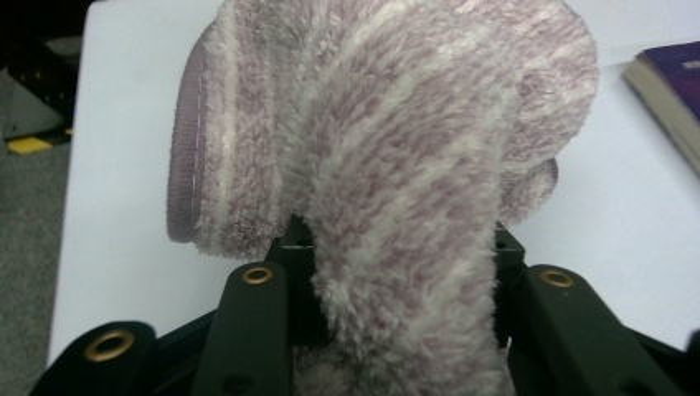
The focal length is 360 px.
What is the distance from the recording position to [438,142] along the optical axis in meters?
0.061

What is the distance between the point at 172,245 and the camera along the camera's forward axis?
0.546 feet

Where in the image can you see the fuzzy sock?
[388, 141]

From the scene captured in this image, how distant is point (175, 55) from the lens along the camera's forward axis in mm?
220

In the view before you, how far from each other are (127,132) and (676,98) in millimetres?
280

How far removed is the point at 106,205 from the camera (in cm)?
17.8

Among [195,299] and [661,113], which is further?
[661,113]

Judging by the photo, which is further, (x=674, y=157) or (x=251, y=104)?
(x=674, y=157)

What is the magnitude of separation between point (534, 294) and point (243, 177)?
0.069 meters

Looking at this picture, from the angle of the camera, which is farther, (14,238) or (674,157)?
(14,238)

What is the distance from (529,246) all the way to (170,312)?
15.8 centimetres

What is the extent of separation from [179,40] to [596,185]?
0.250 meters

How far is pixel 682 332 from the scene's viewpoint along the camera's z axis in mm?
138

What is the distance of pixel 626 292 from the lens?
14.6 centimetres

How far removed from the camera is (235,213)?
9.2 centimetres

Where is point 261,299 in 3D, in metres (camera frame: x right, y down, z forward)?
(-0.016, 0.018, 0.064)

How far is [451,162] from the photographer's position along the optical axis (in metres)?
0.060

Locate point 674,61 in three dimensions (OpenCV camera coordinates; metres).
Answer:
(0.163, -0.069, 0.179)
